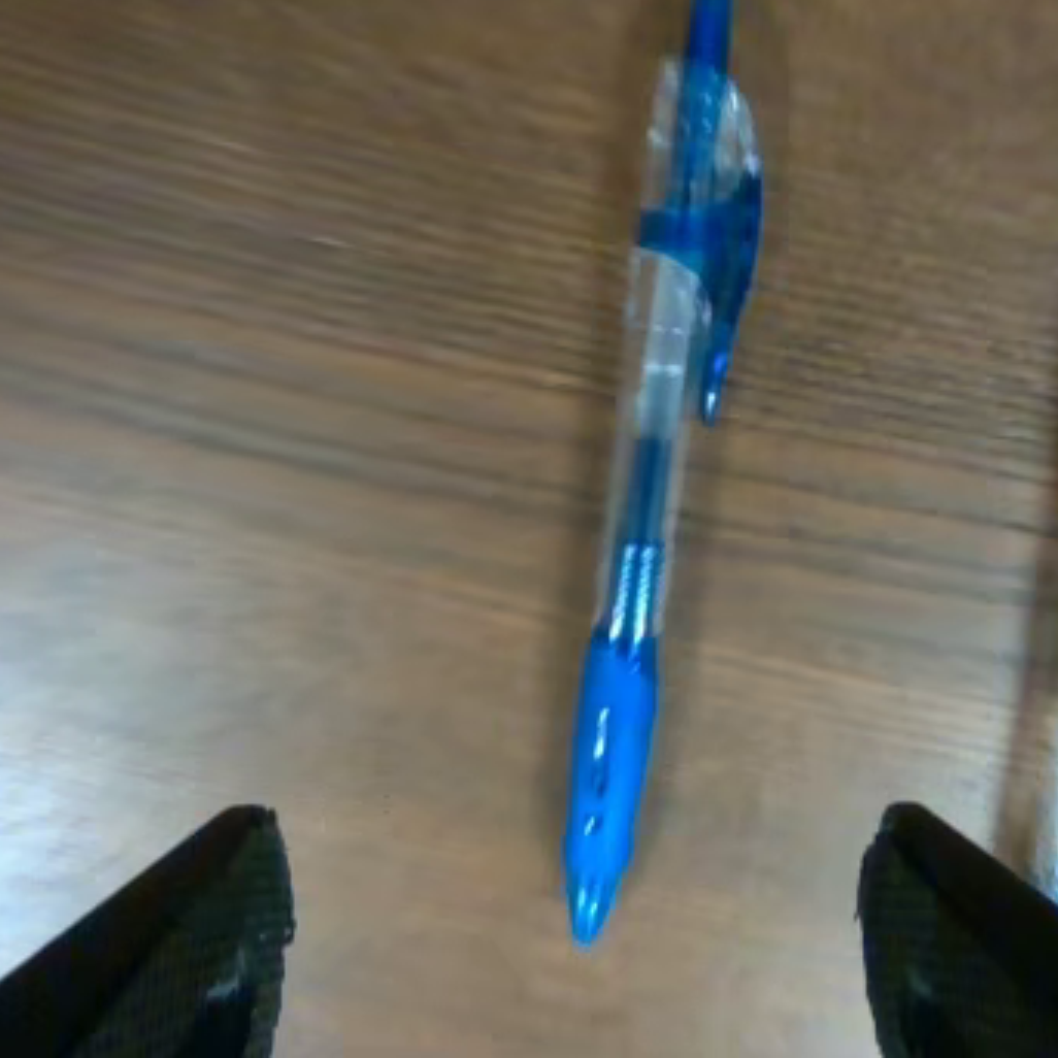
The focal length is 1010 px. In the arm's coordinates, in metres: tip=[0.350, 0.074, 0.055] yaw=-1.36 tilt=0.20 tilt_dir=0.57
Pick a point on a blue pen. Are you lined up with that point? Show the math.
Blue pen: at (703, 171)
Spot straight below the gripper: (614, 632)
Error right in the image ≈ 0.011 m
Error up in the image ≈ 0.064 m
Image right, in the arm's axes = (cos(yaw), sin(yaw)) = (cos(-1.36), sin(-1.36)) = (0.209, -0.978)
Image up, in the arm's axes = (-sin(yaw), cos(yaw)) = (0.978, 0.209)
Move = error right × image right + error up × image up = 0.011 × (0.209, -0.978) + 0.064 × (0.978, 0.209) = (0.065, 0.003) m
Goal = tip + move = (0.350, 0.074) + (0.065, 0.003) = (0.415, 0.077) m
Length of the move = √(0.065² + 0.003²) = 0.065 m
Lined up (within 0.02 m)? 0.065 ≥ 0.02, so no
